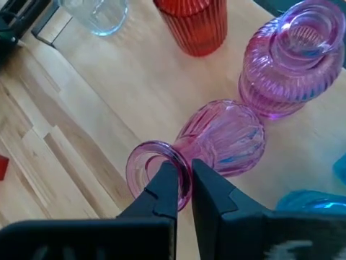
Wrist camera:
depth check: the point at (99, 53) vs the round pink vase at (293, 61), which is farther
The more distant is the point at (99, 53).
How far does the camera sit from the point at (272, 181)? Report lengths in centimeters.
It's 23.6 centimeters away.
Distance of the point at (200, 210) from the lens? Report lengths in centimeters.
Depth: 7.8 centimeters.
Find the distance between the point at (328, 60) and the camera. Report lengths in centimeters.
Roughly 14.4 centimeters.
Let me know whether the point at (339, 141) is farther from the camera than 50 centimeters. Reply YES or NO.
NO
